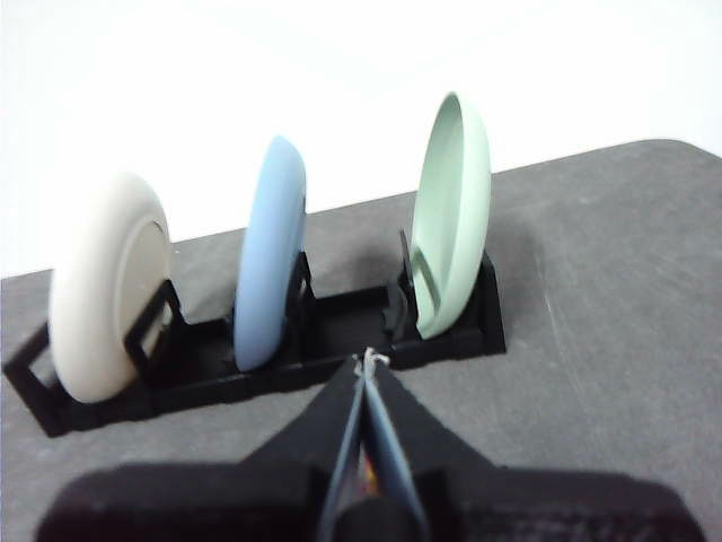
(1) what depth is the yellow plate near 105,288 at
Options: 37 centimeters | 58 centimeters | 89 centimeters | 137 centimeters
Solution: 37 centimeters
(2) Which is the more faraway one, the blue plate near 271,253 or the black plate rack near 339,332?
Options: the blue plate | the black plate rack
Solution: the black plate rack
(3) Tell me if the surface at 632,499 is nearer to the camera than 10 centimeters.
Options: No | Yes
Solution: Yes
